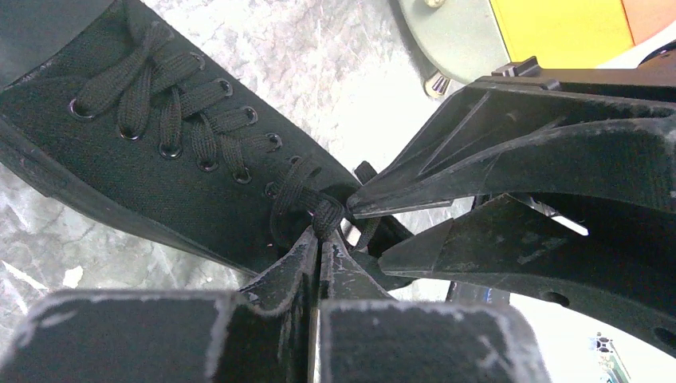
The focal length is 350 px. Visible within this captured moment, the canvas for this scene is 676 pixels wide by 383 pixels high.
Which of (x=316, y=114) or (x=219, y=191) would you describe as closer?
(x=219, y=191)

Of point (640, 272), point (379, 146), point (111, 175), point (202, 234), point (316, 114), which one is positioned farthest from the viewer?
point (379, 146)

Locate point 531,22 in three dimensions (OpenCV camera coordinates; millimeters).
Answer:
(163, -143, 286)

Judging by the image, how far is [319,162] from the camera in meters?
0.178

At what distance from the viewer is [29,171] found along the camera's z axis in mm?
127

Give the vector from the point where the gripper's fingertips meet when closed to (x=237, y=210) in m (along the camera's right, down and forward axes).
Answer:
(-0.041, -0.010, 0.013)

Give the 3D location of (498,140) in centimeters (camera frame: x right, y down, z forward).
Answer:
(6.3, -2.1, 13.4)

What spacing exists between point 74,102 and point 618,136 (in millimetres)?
168

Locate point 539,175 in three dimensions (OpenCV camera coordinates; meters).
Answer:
(0.060, -0.006, 0.102)

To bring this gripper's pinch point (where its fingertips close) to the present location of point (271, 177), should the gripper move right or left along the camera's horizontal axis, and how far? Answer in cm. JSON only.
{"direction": "left", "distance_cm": 2.5}

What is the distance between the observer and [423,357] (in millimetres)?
31

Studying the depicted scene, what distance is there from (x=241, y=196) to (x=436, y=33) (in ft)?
0.891

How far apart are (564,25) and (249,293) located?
32.5cm

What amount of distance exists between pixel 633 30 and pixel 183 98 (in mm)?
320

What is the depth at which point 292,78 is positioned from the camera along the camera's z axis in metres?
0.252

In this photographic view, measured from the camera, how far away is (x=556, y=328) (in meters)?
0.528

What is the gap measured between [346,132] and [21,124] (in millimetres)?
202

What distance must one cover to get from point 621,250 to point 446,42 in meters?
0.269

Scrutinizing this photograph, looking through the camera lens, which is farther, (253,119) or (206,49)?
(206,49)

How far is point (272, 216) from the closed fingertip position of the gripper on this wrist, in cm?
3.3

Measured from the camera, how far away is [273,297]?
0.253ft

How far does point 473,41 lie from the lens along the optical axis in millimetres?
317

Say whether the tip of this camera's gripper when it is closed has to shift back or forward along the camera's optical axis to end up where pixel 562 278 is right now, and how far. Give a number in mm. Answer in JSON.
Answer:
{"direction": "back", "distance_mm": 28}

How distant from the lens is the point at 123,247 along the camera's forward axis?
6.32 inches

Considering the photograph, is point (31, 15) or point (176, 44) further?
point (176, 44)

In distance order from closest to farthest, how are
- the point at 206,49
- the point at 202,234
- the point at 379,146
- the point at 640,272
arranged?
the point at 640,272, the point at 202,234, the point at 206,49, the point at 379,146

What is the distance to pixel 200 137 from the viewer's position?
0.149 metres
